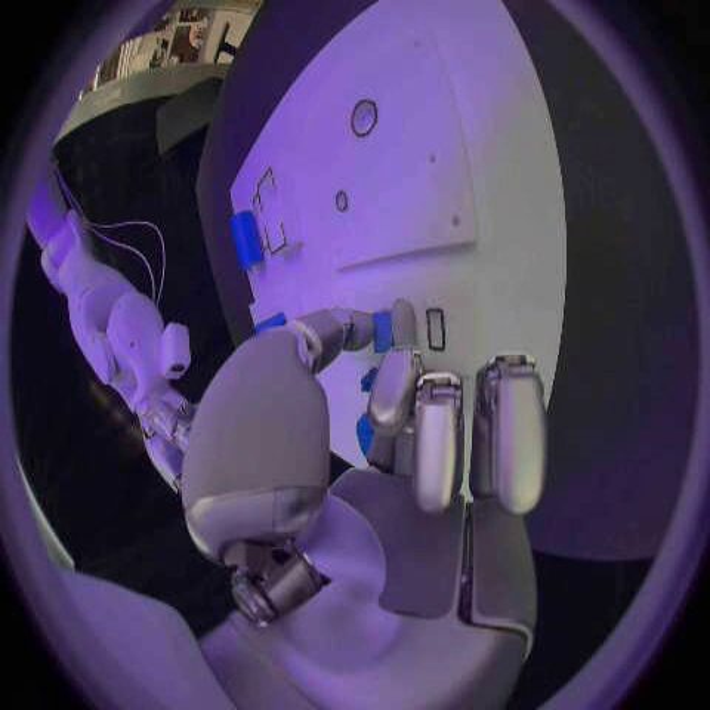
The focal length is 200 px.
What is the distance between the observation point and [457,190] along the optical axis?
89 millimetres

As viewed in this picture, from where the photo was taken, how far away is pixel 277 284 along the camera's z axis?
0.23 m

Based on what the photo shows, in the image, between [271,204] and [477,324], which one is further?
[271,204]

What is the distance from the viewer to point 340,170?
127mm

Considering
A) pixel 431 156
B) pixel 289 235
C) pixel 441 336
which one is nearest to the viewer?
pixel 431 156

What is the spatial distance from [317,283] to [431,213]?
117mm

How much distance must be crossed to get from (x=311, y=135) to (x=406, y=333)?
15.7 cm

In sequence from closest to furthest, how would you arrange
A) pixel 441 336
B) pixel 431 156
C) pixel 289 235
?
pixel 431 156, pixel 441 336, pixel 289 235

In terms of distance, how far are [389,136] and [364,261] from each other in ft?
0.24

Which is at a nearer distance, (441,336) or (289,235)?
(441,336)

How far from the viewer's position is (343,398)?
227 mm

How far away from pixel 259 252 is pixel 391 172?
0.19 metres

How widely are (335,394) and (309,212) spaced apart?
0.16 meters

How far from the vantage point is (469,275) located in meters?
0.10

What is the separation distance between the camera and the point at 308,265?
0.18 metres

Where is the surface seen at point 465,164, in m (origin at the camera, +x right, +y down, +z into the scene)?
(0.058, -0.082, 0.081)

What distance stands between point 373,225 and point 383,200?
16 mm

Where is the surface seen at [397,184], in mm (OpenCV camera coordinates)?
(24, -84, 107)

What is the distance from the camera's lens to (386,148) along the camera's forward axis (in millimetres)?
102

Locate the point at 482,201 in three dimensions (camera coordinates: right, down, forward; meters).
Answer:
(0.068, -0.066, 0.085)

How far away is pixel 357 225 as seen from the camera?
135 mm

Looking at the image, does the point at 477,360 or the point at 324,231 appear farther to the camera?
the point at 324,231

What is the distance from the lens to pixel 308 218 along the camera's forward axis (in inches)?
6.50
